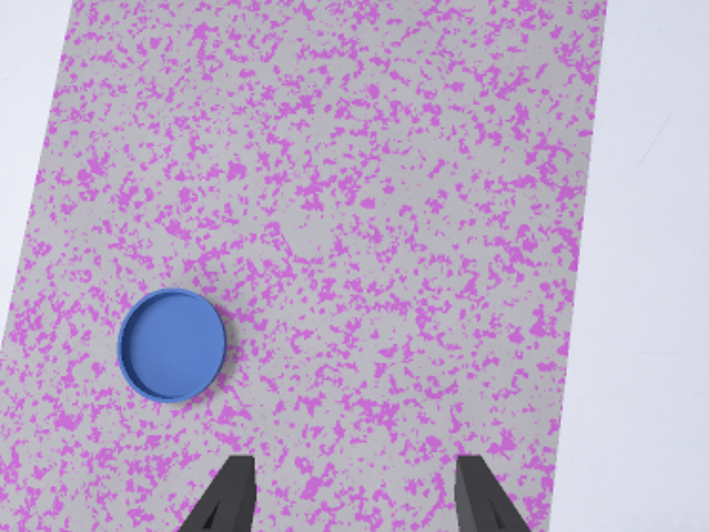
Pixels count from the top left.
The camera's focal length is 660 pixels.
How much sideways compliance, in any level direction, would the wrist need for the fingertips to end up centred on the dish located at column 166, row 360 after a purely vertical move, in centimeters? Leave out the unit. 12.3
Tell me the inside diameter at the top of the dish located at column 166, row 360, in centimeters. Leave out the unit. 4.9
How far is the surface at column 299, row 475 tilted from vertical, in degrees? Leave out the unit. 90
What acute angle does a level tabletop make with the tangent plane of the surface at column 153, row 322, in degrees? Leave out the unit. 1
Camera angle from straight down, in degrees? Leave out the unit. 15
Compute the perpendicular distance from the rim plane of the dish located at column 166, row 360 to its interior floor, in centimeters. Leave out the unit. 0.6
